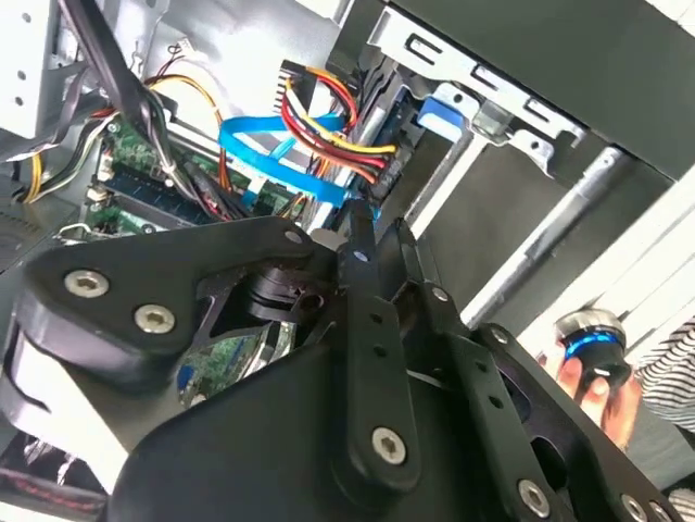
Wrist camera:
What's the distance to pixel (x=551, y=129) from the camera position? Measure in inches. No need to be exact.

6 in

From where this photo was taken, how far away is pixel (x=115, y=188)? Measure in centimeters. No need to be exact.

30 cm

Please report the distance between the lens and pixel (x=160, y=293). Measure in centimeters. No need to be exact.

7 cm

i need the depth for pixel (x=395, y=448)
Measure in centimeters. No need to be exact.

6 cm

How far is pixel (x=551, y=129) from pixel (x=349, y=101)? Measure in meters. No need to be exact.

0.10 m

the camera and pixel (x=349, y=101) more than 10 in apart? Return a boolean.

false

